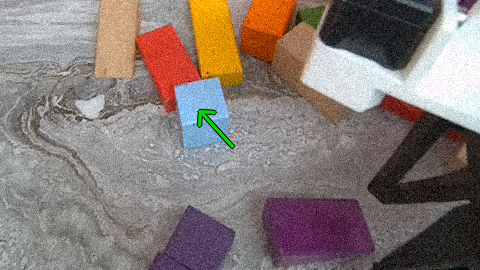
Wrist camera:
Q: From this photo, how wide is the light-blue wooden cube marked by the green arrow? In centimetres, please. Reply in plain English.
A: It's about 3.0 centimetres across.
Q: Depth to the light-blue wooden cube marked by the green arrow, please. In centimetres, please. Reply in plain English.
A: It's roughly 26.8 centimetres from the lens.
